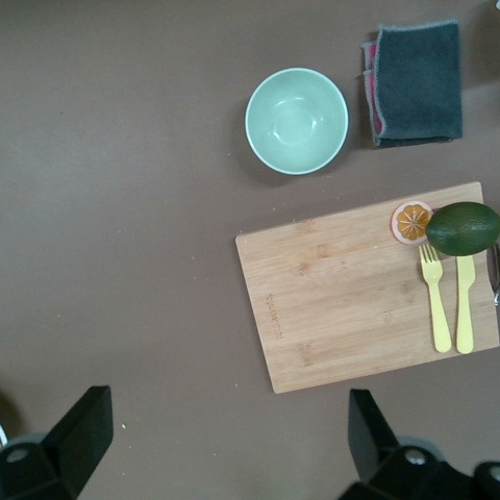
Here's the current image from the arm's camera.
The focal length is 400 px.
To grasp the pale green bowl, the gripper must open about 0.120 m.
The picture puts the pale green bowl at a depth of 0.509 m.
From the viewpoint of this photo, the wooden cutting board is 0.555 m away.
